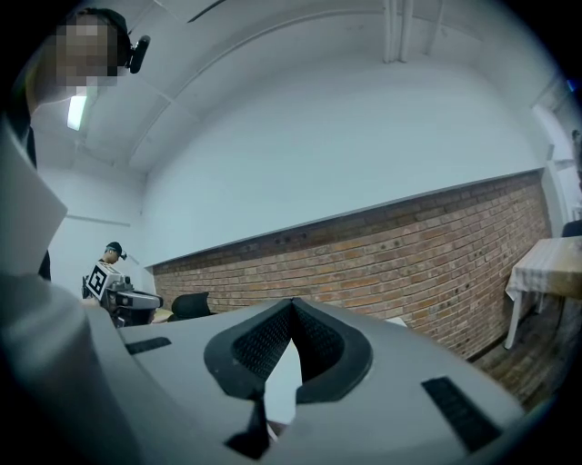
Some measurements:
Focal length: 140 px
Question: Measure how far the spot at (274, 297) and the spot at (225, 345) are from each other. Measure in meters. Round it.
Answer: 0.96 metres

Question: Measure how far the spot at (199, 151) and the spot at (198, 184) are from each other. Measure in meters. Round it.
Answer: 0.45 metres

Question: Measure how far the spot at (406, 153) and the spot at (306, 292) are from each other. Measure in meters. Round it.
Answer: 1.04 metres

